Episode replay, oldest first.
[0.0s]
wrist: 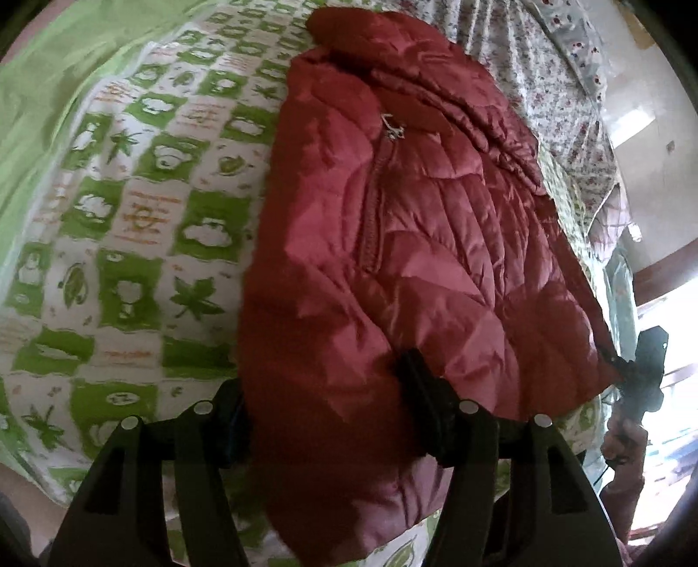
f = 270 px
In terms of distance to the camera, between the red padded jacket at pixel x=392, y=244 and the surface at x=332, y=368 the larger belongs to the red padded jacket at pixel x=392, y=244.
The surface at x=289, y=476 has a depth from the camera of 7.4 cm.
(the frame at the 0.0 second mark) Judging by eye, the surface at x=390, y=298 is 13.1 cm from the camera.
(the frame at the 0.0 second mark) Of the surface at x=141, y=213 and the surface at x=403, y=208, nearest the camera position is the surface at x=141, y=213.
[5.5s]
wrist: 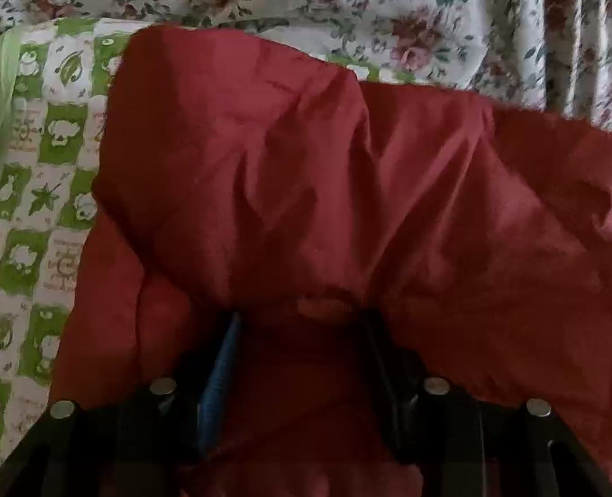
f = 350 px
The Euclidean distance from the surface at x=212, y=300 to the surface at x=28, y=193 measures 18.8 cm.
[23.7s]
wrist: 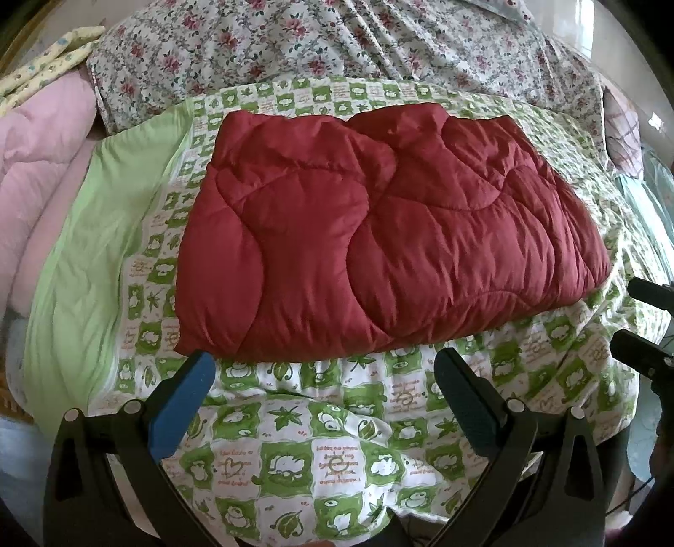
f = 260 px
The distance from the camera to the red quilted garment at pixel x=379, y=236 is 18.9 cm.
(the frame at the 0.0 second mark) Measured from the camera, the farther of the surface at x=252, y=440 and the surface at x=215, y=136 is the surface at x=215, y=136.
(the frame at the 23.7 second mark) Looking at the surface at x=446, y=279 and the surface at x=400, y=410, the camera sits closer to the surface at x=446, y=279.
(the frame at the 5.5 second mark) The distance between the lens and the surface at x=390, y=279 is 11.7 cm.
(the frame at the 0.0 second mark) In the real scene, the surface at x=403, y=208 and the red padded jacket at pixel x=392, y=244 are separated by 3.4 cm, point to point.
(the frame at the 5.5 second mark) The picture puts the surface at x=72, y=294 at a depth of 16.7 cm.
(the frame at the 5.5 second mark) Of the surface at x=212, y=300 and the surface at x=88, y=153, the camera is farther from the surface at x=88, y=153.
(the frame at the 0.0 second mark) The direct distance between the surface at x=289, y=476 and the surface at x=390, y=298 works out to 9.3 cm.
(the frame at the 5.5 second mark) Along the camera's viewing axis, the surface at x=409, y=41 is 20.6 cm out.
